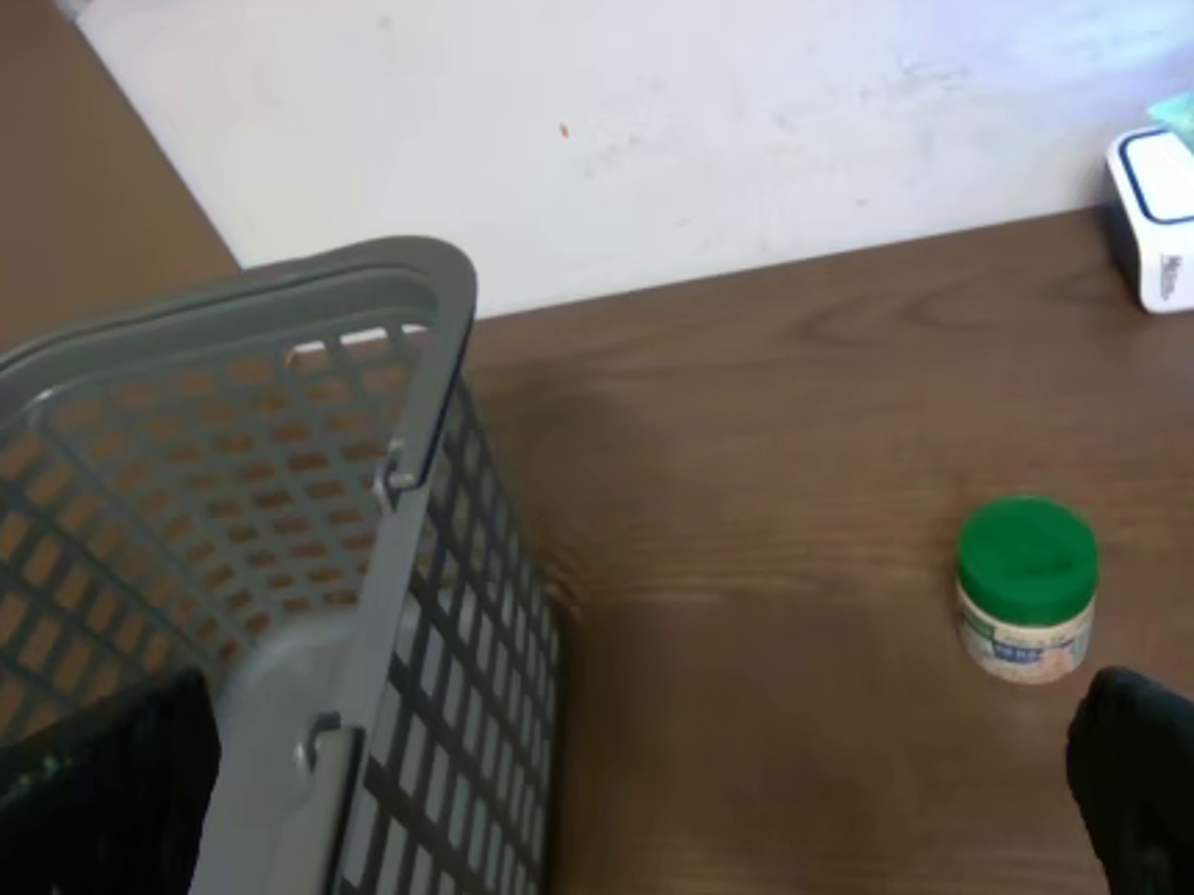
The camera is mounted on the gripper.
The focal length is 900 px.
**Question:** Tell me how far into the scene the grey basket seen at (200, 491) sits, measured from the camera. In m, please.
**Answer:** 0.527 meters

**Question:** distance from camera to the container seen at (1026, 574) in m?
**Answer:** 0.436 meters

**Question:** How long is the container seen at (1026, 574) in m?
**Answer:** 0.099 meters

